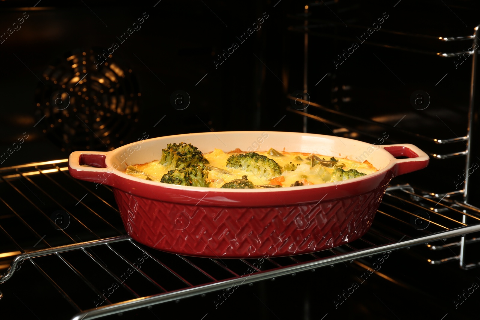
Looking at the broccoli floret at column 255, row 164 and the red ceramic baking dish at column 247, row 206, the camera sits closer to the red ceramic baking dish.
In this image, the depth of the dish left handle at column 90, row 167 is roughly 66.3 cm.
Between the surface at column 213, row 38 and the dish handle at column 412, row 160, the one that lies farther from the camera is the surface at column 213, row 38.
